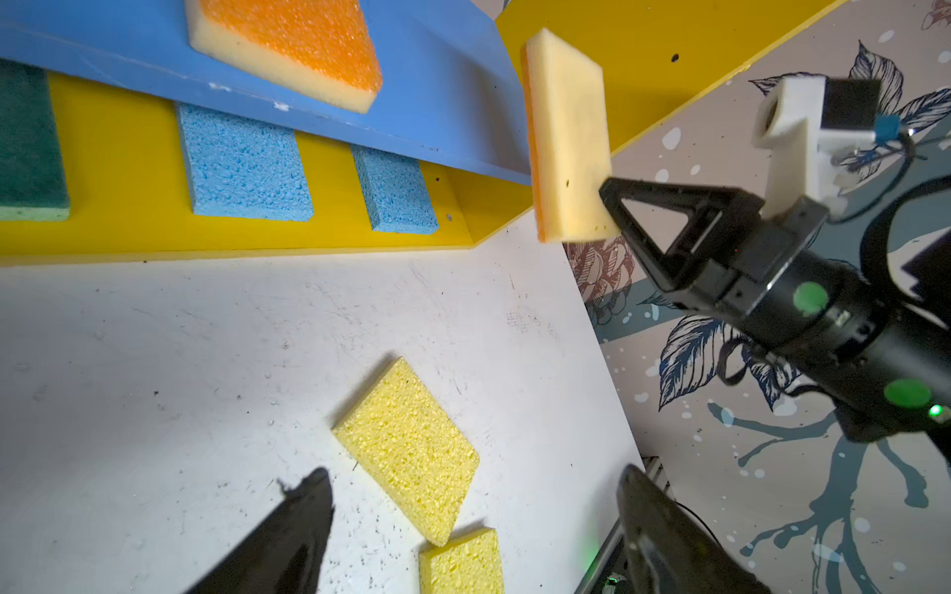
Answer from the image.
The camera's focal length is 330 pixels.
Input: From the viewpoint of the camera, is the yellow sponge near (x=401, y=436) to the right or left of the light blue sponge near (x=242, y=157)?
[a] left
[b] right
Output: b
Input: In this frame, does nudging the orange sponge near (x=302, y=44) right put more distance between it and the gripper?
[a] No
[b] Yes
Output: a
Input: To be placed on the light blue sponge near (x=242, y=157), does the yellow sponge near (x=401, y=436) have to go down or up in the frame?
[a] up
[b] down
Output: a
Input: down or up in the image to bring the gripper closer to the orange sponge near (x=302, y=44)?
[a] down
[b] up
Output: b
Input: Can you tell me whether moving the gripper 8 in forward would leave its fingertips short of the yellow sponge near (x=401, y=436)?
[a] Yes
[b] No
Output: b
Input: Judging by depth from the camera, is the light blue sponge near (x=242, y=157) farther or closer than the orange sponge near (x=302, y=44)?
[a] farther
[b] closer
Output: a
